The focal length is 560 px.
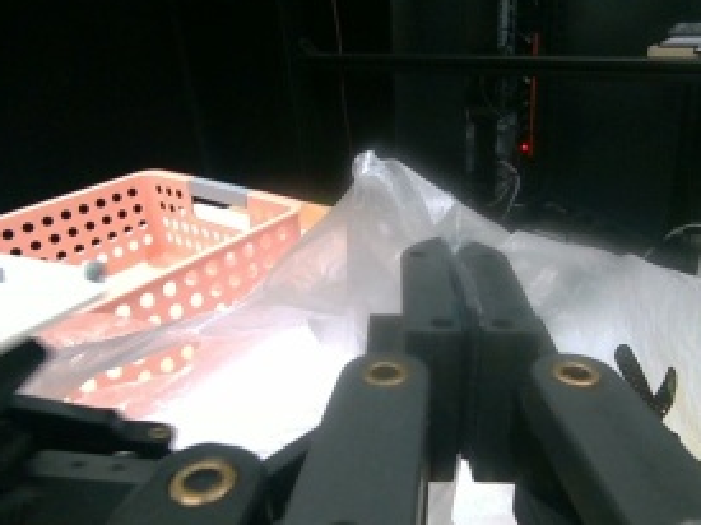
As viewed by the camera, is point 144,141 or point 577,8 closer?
point 144,141

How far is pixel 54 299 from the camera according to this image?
13.4 centimetres

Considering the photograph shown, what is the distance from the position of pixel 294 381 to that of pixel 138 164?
3.819 feet

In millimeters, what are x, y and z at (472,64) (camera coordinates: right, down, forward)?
(243, -390, 1077)

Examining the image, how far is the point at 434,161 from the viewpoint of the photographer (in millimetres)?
1657

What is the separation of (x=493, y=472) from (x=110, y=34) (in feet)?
4.567

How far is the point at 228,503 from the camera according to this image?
0.053m

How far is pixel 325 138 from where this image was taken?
156.7cm

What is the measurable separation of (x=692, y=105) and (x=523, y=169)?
0.628 meters

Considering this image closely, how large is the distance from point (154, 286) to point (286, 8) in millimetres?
1229

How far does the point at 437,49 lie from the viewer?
1484 millimetres

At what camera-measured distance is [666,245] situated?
1.582 metres

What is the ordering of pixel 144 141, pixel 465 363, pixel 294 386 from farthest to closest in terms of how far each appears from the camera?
pixel 144 141 → pixel 294 386 → pixel 465 363

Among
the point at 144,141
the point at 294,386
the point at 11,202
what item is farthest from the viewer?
the point at 144,141

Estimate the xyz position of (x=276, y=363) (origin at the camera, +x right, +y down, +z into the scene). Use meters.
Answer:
(-0.046, 0.064, 0.360)

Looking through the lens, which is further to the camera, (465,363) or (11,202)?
(11,202)

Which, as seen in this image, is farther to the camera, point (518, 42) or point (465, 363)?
point (518, 42)

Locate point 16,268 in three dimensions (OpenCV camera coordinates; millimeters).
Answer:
(-77, 2, 137)

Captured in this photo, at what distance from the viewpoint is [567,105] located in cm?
177.7

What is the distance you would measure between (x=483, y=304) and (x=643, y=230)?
1.821 meters

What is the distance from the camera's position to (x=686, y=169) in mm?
1479

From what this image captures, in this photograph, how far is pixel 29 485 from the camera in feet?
0.483

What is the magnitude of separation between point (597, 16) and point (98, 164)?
152.9 cm
